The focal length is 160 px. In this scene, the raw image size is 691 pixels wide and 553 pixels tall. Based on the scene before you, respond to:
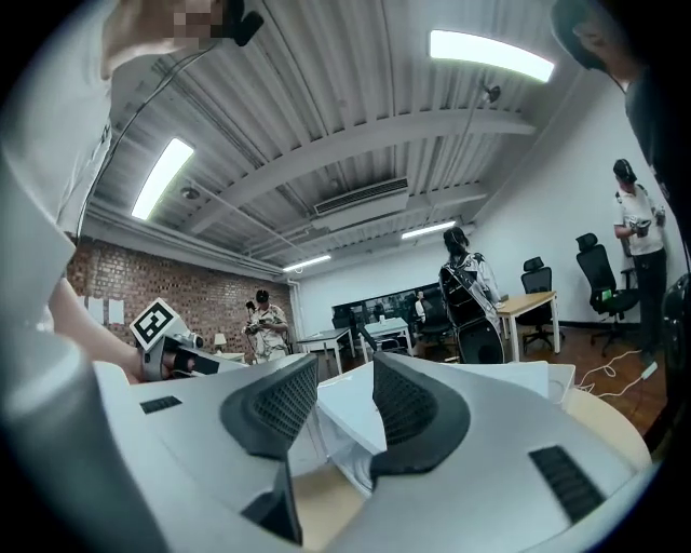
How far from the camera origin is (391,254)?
4.364 metres

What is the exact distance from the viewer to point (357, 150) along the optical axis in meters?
1.451

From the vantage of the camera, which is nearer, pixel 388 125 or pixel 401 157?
pixel 388 125

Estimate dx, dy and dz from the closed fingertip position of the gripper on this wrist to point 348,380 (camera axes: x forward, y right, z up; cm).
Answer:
(26.5, 1.9, -21.9)

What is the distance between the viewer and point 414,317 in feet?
10.643

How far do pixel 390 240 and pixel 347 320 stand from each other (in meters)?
2.489

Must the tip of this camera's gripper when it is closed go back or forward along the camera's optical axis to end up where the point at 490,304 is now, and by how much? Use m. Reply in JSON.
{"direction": "forward", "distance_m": 0.781}

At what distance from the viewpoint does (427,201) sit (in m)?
2.785

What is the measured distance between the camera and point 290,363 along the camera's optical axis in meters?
0.089

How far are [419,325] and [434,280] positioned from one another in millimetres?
1551

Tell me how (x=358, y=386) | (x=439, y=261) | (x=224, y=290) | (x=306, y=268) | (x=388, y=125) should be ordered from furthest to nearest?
(x=306, y=268) → (x=439, y=261) → (x=224, y=290) → (x=388, y=125) → (x=358, y=386)

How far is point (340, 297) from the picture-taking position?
4.626 metres

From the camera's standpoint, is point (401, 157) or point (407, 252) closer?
point (401, 157)

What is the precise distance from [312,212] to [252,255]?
1.672 meters

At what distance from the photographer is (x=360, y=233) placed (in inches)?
159.31

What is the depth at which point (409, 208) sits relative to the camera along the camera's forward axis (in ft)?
9.407

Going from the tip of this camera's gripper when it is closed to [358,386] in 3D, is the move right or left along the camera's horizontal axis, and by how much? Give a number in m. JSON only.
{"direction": "right", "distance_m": 0.043}

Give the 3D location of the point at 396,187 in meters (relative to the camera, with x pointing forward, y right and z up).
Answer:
(2.123, 0.769, 1.248)

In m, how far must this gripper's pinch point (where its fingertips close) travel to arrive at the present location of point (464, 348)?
1.329

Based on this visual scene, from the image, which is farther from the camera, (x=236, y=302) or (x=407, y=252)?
(x=407, y=252)

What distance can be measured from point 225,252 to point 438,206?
4154mm

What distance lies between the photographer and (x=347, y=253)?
14.704 ft

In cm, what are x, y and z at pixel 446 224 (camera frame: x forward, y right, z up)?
(302.3, 217.3, 105.2)

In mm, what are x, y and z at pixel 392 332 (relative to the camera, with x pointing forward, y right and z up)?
(2312, 737, -873)

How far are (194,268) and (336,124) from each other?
3.221 meters

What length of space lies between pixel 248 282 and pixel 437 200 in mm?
4548

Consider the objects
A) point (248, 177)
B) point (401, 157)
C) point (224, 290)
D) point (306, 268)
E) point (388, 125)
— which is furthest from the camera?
point (306, 268)
